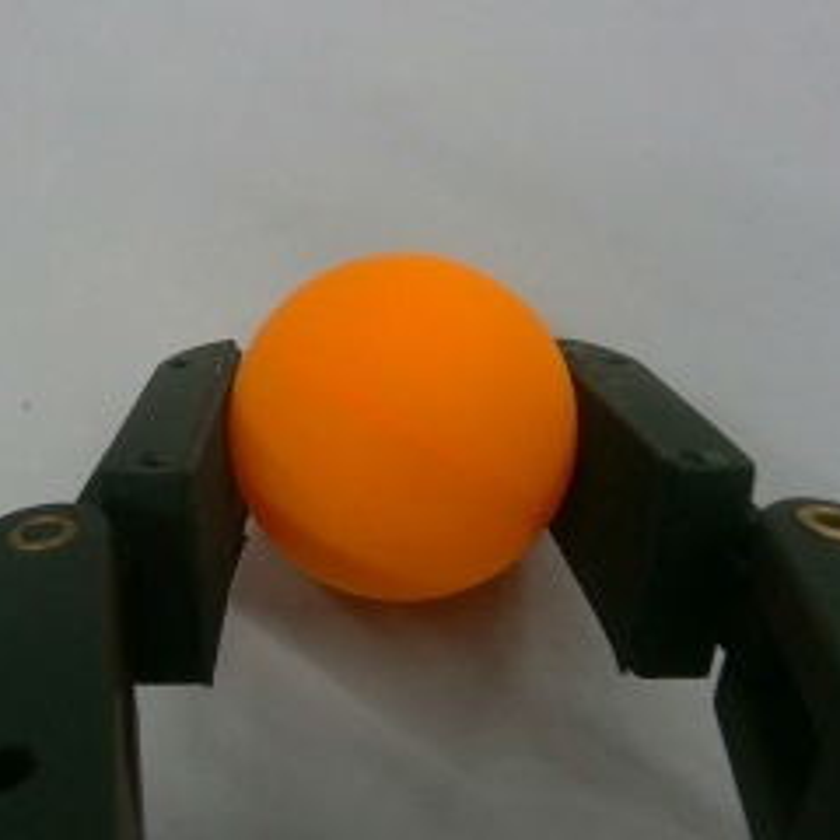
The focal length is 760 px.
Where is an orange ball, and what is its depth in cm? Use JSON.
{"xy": [404, 404], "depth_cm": 7.3}
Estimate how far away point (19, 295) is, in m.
0.129
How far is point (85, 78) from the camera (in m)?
0.150
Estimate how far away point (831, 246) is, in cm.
13.2
